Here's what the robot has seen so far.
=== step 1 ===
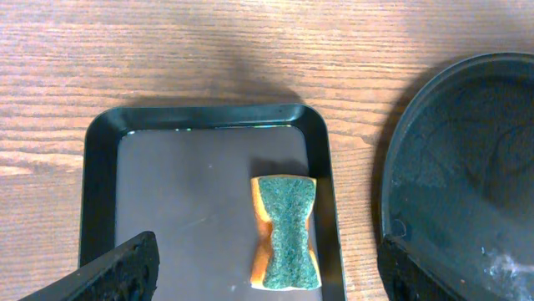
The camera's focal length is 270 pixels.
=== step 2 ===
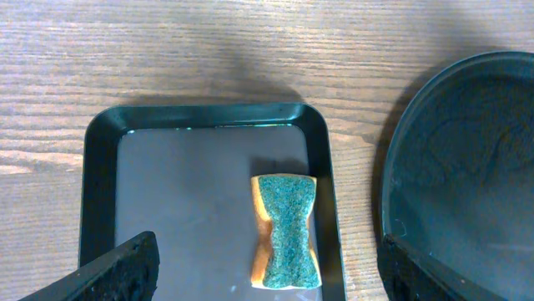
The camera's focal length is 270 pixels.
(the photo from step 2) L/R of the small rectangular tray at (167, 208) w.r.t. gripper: Left
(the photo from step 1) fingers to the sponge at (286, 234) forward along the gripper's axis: 92mm
